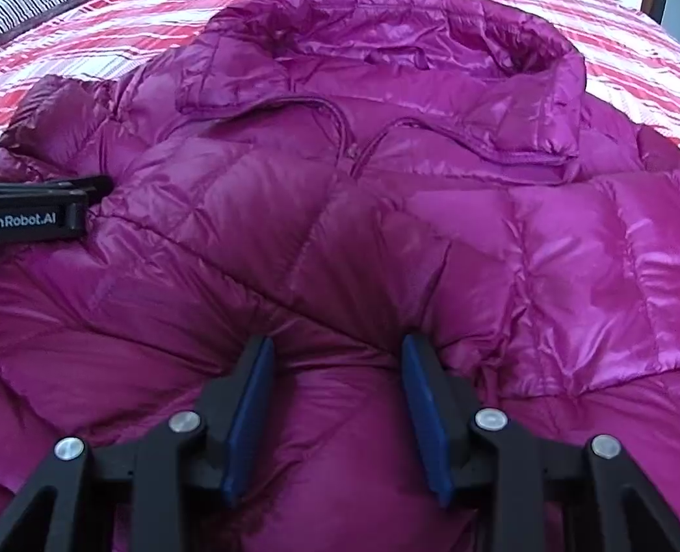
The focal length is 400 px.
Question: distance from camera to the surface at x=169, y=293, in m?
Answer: 0.112 m

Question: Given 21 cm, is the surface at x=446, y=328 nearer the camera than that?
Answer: yes

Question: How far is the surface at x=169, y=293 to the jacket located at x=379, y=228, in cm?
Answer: 6.7 cm

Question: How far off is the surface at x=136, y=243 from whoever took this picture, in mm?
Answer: 123 mm

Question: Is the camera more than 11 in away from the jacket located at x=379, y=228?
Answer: no

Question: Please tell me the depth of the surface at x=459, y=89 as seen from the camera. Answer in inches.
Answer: 8.3 in

